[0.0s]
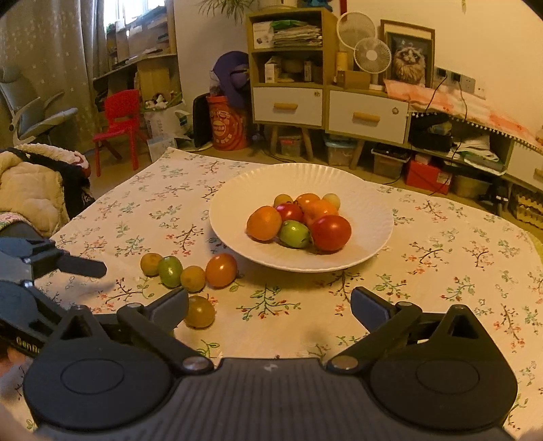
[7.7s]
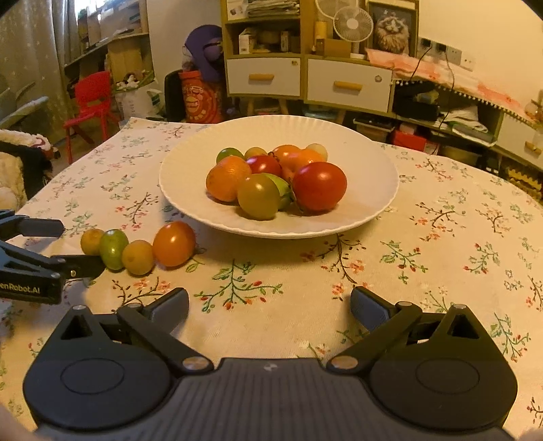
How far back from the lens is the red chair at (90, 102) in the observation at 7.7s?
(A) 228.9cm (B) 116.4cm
B
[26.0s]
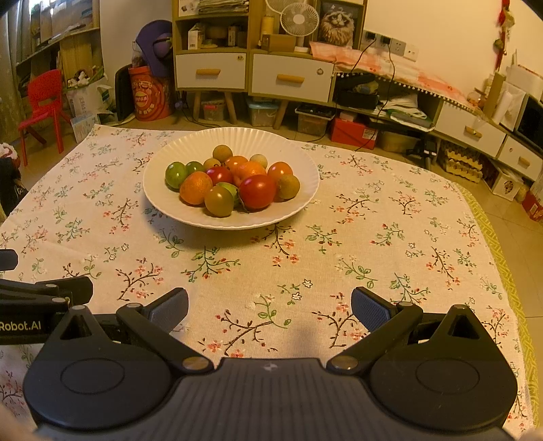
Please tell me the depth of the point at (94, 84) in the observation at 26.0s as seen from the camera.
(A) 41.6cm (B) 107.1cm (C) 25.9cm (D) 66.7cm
B
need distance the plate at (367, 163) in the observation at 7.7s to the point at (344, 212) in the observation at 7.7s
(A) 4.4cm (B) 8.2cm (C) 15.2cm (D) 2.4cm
B
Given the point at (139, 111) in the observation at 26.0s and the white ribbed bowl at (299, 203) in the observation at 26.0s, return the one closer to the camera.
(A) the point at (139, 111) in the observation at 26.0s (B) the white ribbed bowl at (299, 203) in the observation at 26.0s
B
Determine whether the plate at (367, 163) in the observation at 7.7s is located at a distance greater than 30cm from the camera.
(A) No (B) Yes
A
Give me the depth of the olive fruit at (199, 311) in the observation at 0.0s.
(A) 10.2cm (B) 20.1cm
B
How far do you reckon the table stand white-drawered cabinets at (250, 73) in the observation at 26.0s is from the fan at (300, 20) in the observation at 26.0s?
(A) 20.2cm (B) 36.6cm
B
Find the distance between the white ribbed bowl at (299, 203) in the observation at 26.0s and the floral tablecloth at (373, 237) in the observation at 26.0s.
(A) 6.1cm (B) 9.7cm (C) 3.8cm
B
